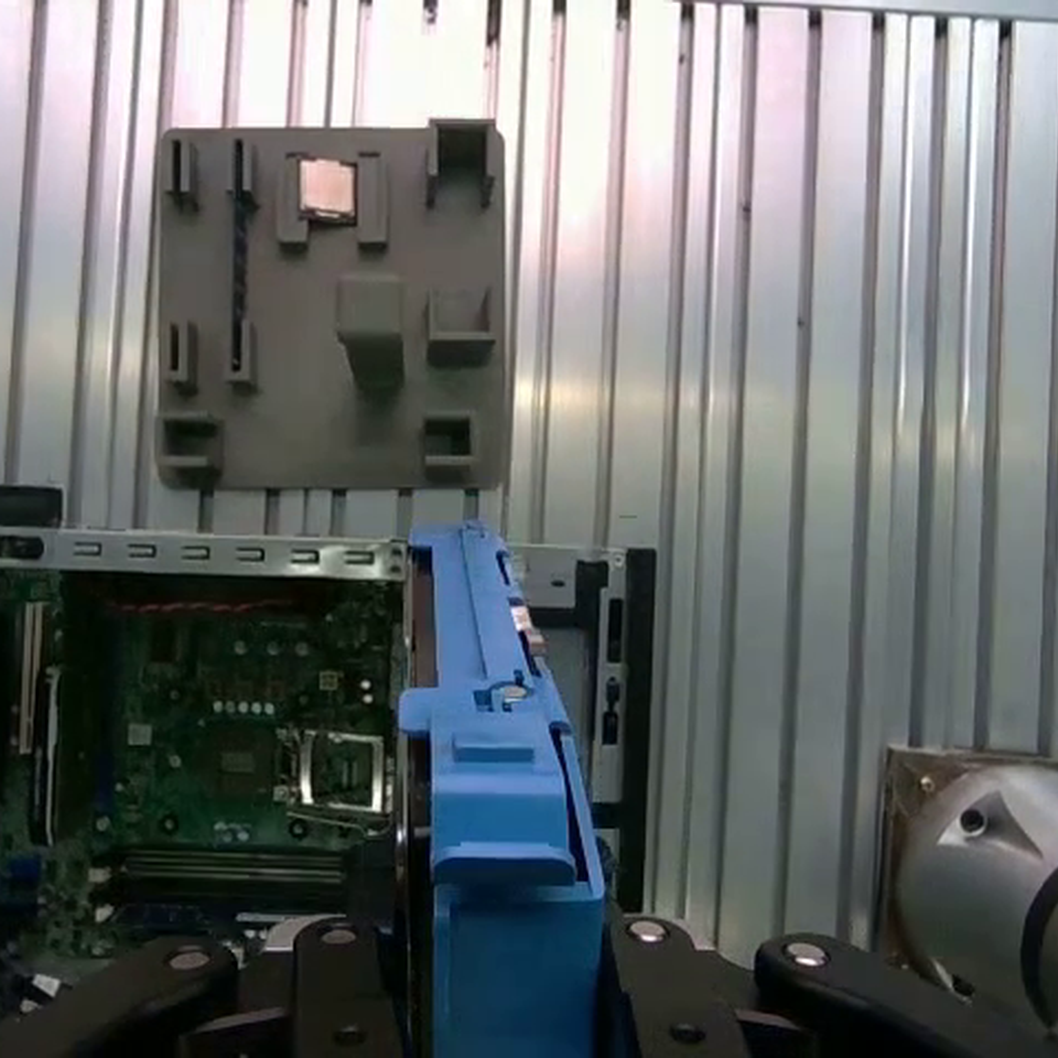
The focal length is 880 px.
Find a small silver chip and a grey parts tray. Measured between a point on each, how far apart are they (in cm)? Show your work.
Small silver chip: pixel (325, 181), depth ≈ 51.7 cm
Grey parts tray: pixel (305, 329), depth ≈ 52.3 cm
Offset across the image ≈ 8.7 cm
Depth offset = 52.3 − 51.7 = 0.6 cm
Total distance = √(offset across the image² + depth offset²) = √(8.7² + 0.6²) = 8.7 cm
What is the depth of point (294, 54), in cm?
53.9
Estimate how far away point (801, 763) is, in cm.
53.0
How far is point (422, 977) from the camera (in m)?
0.120
